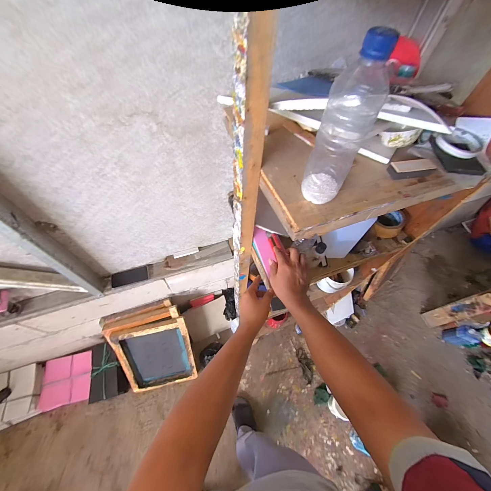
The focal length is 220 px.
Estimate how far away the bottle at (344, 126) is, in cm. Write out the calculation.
Endpoints: (391, 27), (305, 199)
True size ≈ 27.4 cm
Size in the image = √((391 − 305)² + (199 − 27)²) = 192 px
Distance = focal length × true size ÷ size in the image = 220 × 27.4 ÷ 192 = 31.4 cm
